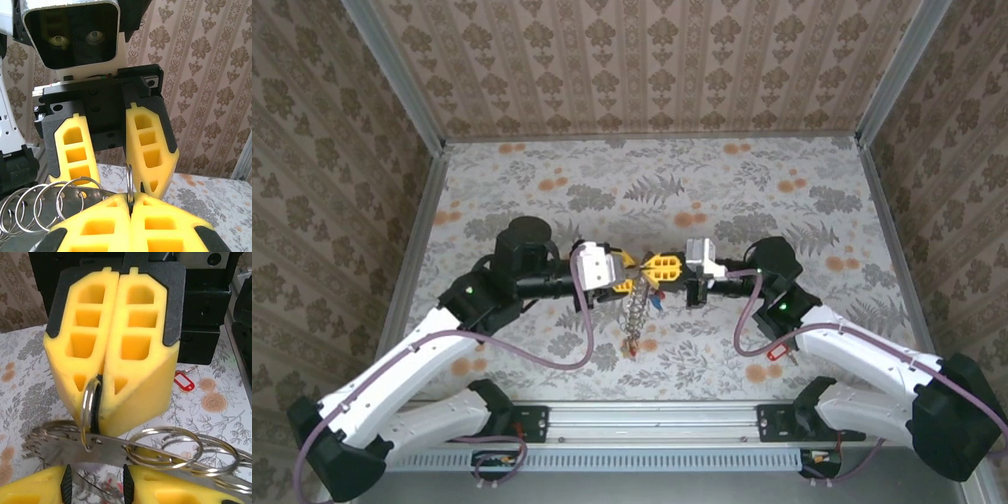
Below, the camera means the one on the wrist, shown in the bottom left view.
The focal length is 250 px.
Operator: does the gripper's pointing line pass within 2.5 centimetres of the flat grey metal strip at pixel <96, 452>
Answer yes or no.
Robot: yes
